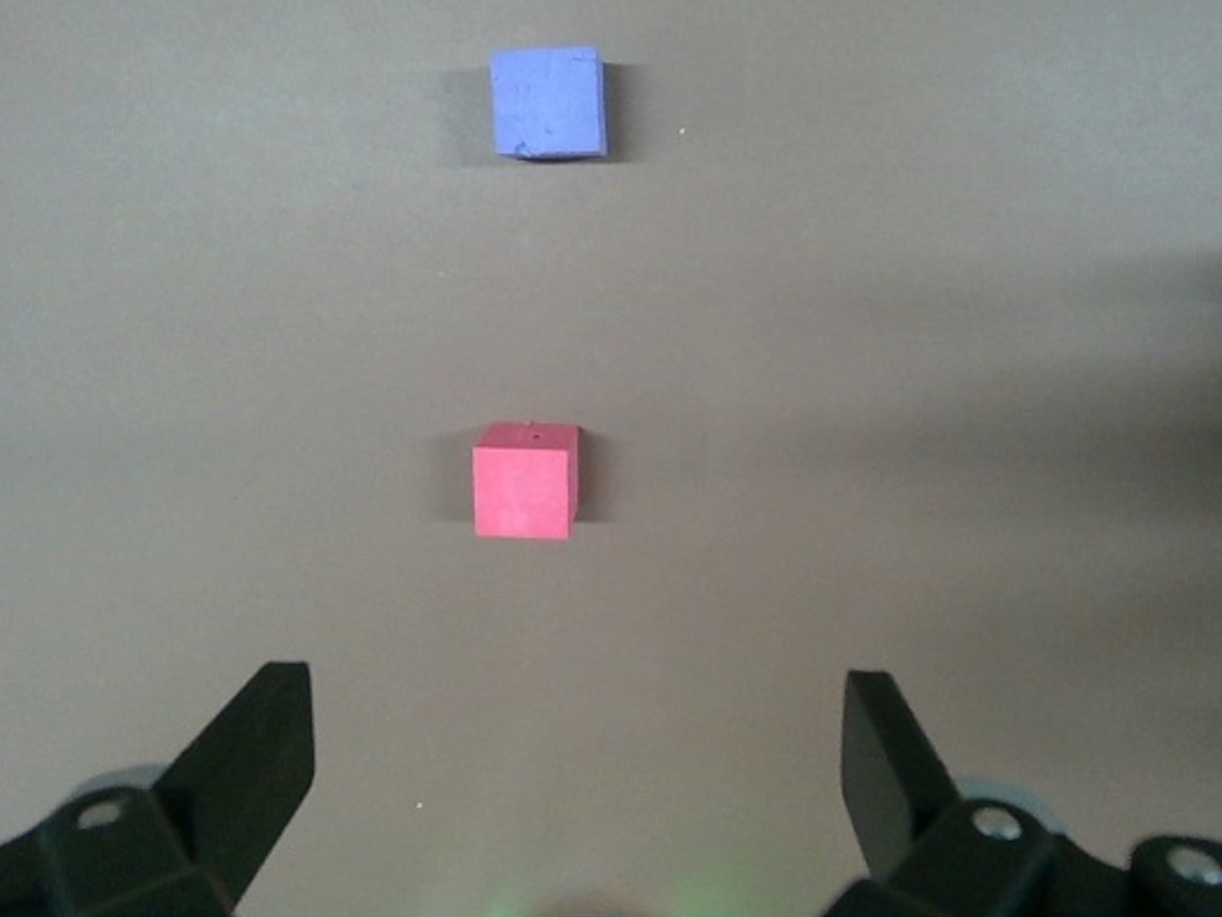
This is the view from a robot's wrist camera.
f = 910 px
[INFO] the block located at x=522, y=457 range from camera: 56.3 centimetres
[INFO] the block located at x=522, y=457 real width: 6.5 centimetres
